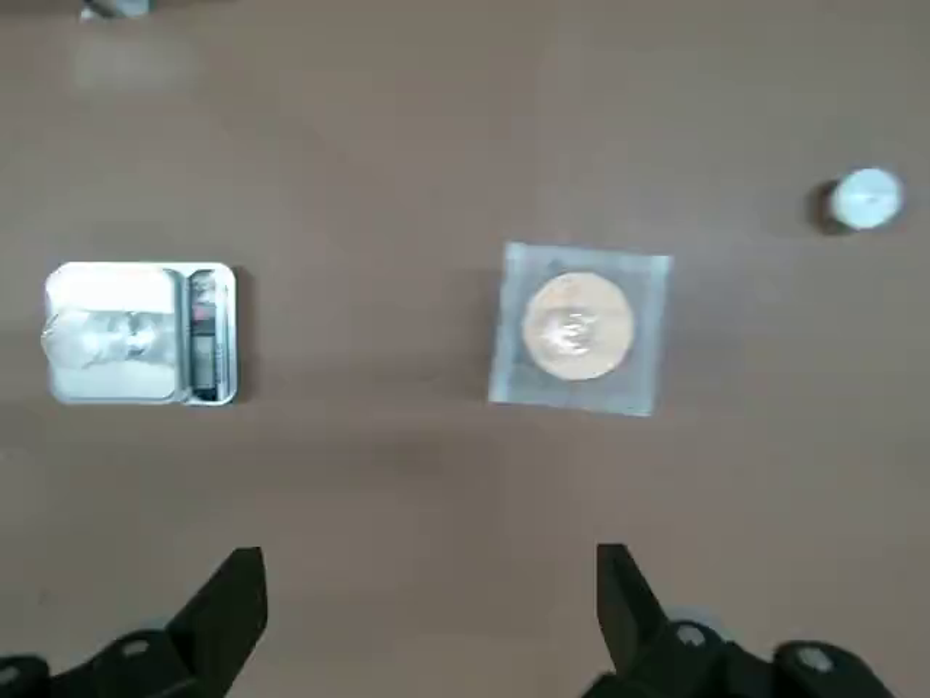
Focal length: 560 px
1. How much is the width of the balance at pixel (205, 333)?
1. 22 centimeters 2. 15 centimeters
2
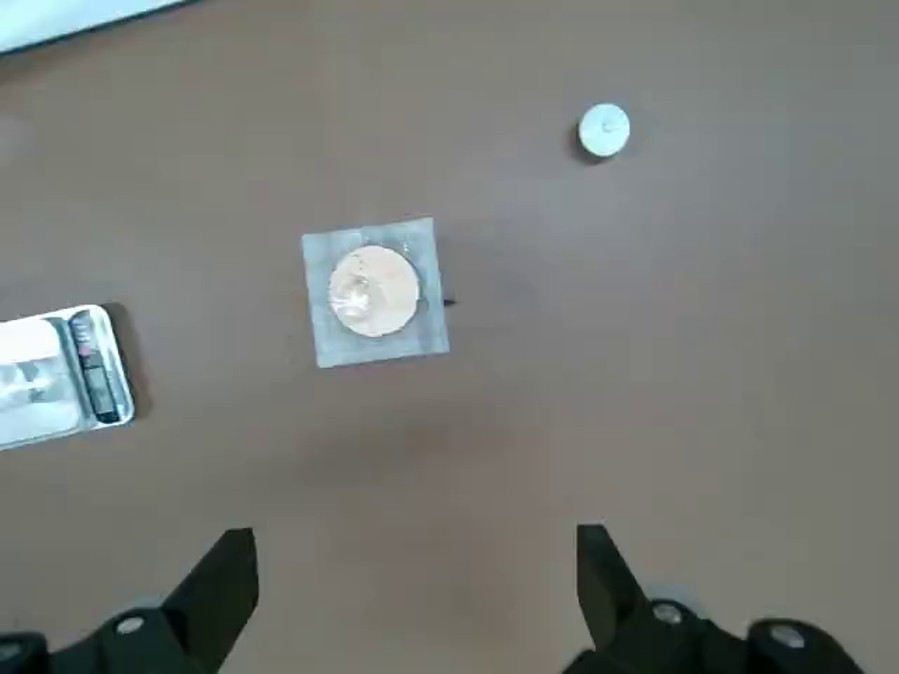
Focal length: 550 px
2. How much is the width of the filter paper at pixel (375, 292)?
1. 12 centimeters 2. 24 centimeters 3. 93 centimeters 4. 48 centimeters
1
